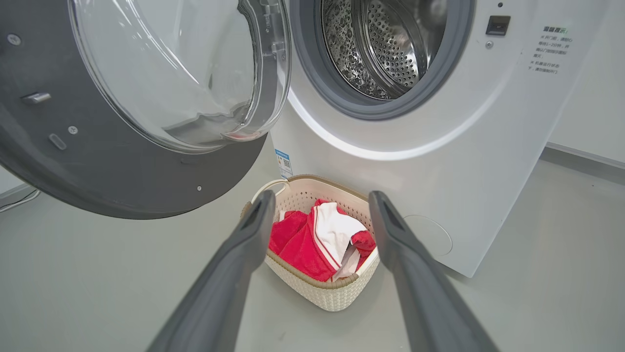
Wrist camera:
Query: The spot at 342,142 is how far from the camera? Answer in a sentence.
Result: In camera coordinates, the spot at 342,142 has a depth of 52.7 centimeters.
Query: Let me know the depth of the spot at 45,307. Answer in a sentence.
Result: In camera coordinates, the spot at 45,307 has a depth of 51.5 centimeters.
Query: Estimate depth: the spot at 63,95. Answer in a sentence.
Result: The distance from the camera to the spot at 63,95 comes out to 22.7 centimeters.
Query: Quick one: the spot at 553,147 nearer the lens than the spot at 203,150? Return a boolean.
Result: false
